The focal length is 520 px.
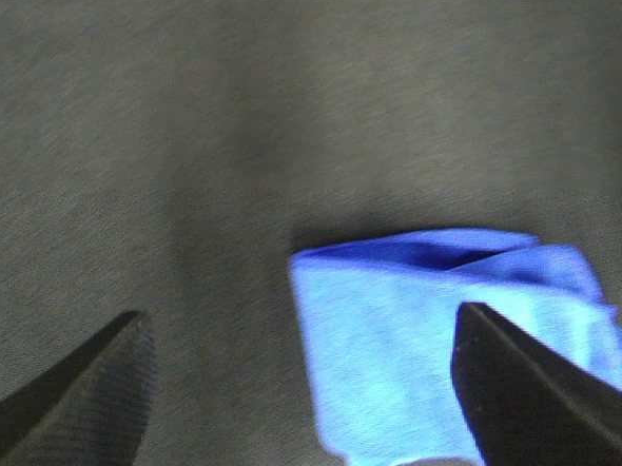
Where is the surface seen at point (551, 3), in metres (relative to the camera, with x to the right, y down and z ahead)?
(0.155, -0.147, 0.334)

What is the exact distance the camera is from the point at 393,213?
1.029ft

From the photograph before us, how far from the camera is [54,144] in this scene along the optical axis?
274 millimetres

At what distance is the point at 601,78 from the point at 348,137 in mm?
176

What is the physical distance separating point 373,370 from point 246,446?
0.083 metres

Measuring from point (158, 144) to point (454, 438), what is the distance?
241mm

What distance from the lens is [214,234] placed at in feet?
0.960

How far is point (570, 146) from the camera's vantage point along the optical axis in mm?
338

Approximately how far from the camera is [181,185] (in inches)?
11.35

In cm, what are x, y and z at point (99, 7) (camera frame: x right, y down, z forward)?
(-11.5, -12.3, 27.7)

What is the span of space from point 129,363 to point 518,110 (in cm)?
30.0

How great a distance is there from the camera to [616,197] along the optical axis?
1.133 ft

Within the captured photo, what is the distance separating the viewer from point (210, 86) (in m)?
0.290

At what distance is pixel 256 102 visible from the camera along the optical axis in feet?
0.971

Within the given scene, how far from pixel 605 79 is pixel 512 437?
0.322 meters

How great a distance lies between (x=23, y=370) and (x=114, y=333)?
0.212 meters

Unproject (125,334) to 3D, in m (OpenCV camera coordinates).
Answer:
(-0.036, 0.020, 0.102)

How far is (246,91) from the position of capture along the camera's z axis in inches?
11.59
